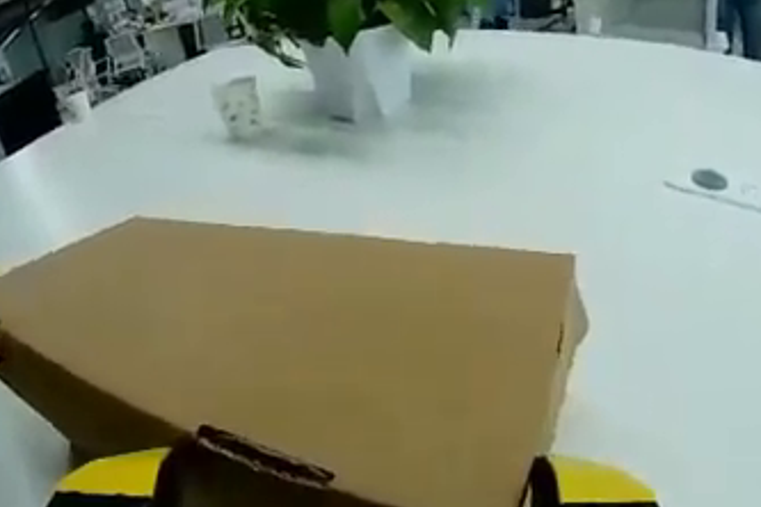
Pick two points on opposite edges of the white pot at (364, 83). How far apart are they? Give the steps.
Real span ≈ 13.6 cm
Edge pixels: (316, 87), (409, 66)
Span in pixels = √((409 - 316)² + (87 - 66)²) = 95 px
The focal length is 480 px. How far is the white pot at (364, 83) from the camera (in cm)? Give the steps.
Distance = focal length · real span / span in pixels = 480 · 13.6 / 95 = 68.7 cm
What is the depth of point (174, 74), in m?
1.477
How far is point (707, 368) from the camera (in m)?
0.223
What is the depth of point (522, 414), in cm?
10.4
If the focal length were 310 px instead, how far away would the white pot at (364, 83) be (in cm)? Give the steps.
Distance = focal length · real span / span in pixels = 310 · 13.6 / 95 = 44.4 cm
